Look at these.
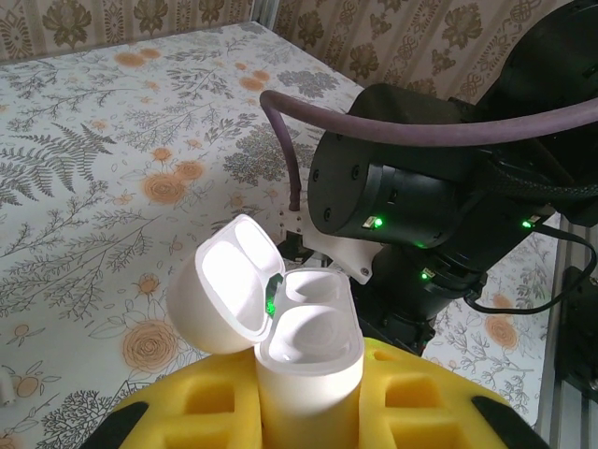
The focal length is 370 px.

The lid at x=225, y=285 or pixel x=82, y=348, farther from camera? I think pixel x=82, y=348.
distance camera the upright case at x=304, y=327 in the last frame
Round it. 0.08m.
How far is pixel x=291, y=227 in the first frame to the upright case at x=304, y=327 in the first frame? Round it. roughly 0.17m
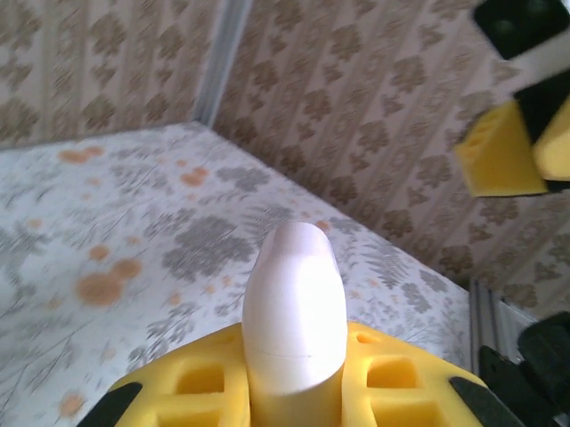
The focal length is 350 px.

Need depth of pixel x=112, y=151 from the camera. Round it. That's 0.58m.
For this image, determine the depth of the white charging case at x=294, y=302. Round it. About 0.07m.
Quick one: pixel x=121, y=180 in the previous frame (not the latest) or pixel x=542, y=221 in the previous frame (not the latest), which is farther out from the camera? Farther: pixel x=121, y=180 in the previous frame (not the latest)
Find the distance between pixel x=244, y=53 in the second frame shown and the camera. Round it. I'd say 0.79m.
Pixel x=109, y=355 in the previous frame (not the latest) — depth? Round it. 0.27m from the camera.
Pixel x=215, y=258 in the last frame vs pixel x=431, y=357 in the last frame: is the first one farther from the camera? Yep.
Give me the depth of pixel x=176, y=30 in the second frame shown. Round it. 0.67m or so.
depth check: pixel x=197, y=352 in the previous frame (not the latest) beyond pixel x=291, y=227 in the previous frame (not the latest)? Yep.
